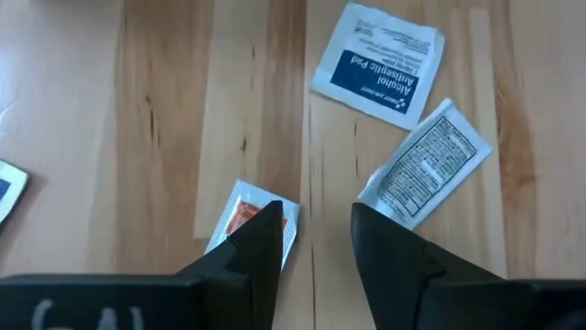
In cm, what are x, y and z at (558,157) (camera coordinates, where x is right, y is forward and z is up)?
(11.7, 13.0, 0.5)

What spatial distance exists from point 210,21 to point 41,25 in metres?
0.079

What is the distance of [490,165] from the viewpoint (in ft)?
0.424

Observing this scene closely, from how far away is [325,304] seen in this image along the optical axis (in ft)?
0.393

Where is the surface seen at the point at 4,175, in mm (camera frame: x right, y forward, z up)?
(-124, 125, -3)

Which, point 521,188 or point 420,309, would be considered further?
point 521,188

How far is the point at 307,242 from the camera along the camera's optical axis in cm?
12.4

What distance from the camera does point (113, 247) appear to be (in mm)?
123

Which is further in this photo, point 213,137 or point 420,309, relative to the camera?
point 213,137

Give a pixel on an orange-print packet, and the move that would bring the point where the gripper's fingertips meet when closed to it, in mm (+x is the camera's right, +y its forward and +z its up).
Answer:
(240, 213), offset (-33, 16, 0)

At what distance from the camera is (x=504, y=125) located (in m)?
0.132

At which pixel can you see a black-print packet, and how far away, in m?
(426, 174), 0.127 m

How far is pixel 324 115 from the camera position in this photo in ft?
0.433

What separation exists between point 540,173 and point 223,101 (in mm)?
144

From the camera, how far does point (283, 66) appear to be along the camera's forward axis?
0.136 metres

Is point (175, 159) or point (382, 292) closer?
point (382, 292)

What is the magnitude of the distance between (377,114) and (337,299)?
0.264 feet

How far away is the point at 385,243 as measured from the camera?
0.251ft

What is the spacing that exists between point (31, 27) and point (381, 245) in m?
0.180
